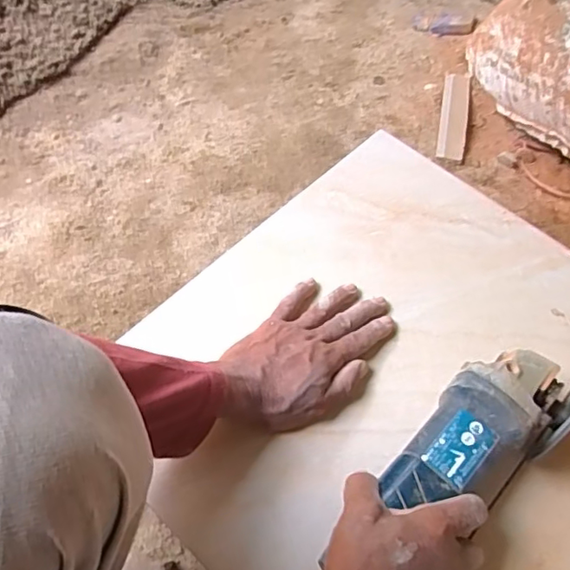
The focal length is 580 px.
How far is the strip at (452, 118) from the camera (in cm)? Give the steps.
Edges: (460, 74), (448, 161)
Actual span ≈ 13.2 cm
Apparent span = √((460 - 448)² + (161 - 74)²) = 88 px
Depth = focal length × actual span / apparent span = 580 × 13.2 / 88 = 87.0 cm
